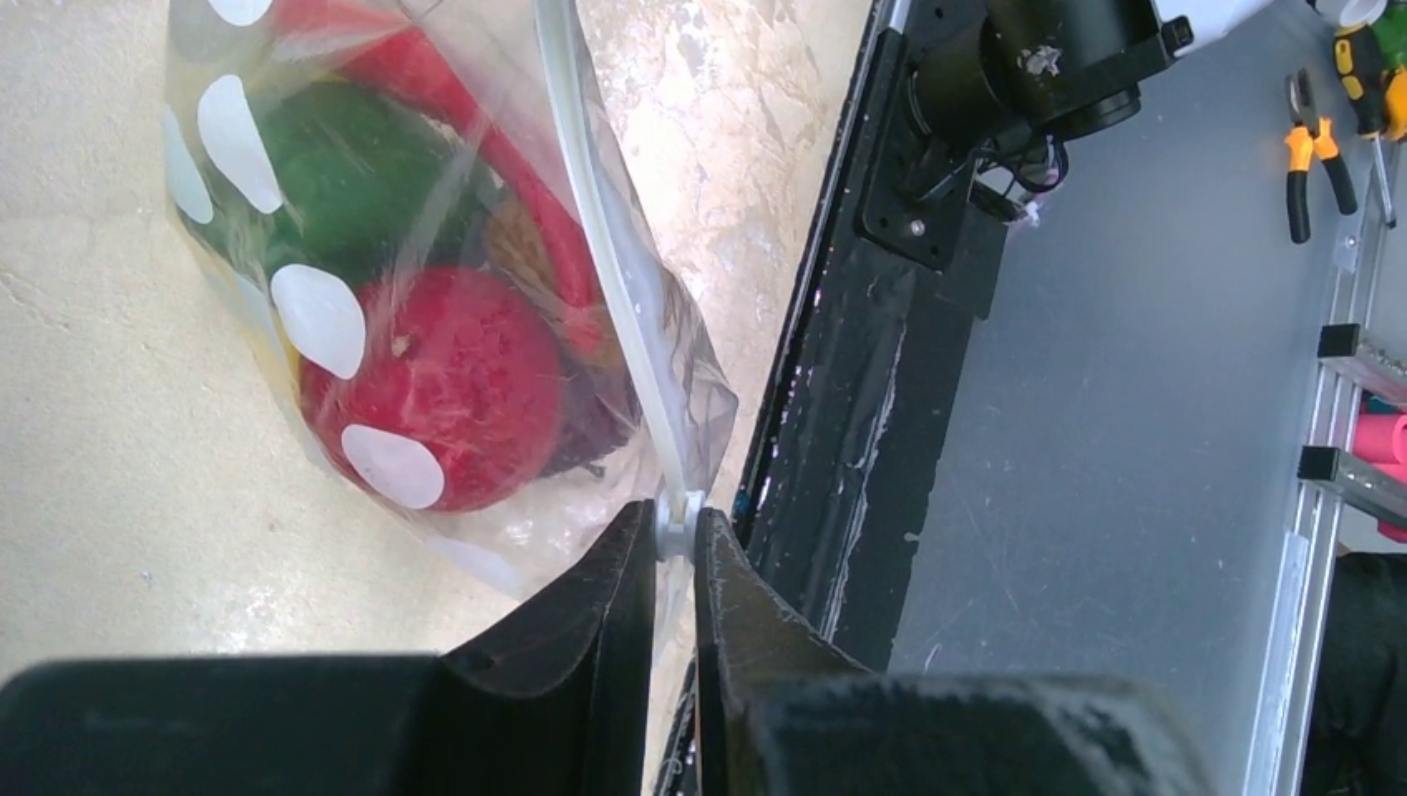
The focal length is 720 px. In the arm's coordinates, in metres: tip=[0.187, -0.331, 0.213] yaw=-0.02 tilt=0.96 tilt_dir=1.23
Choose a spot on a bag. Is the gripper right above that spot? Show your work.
Bag: pixel (402, 194)
Spot straight below the gripper: (518, 473)
Error right in the image ≈ -0.054 m
Error up in the image ≈ 0.073 m
Image right, in the arm's axes = (cos(yaw), sin(yaw)) = (cos(-0.02), sin(-0.02)) = (1.000, -0.020)
Image up, in the arm's axes = (-sin(yaw), cos(yaw)) = (0.020, 1.000)
Move = error right × image right + error up × image up = -0.054 × (1.000, -0.020) + 0.073 × (0.020, 1.000) = (-0.053, 0.074) m
Target = tip + move = (0.187, -0.331) + (-0.053, 0.074) = (0.134, -0.257) m
Distance to move = √((-0.053)² + 0.074²) = 0.091 m
Lined up (within 0.02 m)? 0.091 ≥ 0.02, so no
